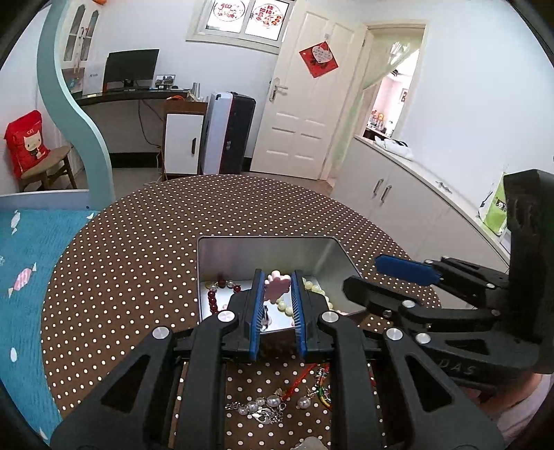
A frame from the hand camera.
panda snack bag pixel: No panda snack bag in this image
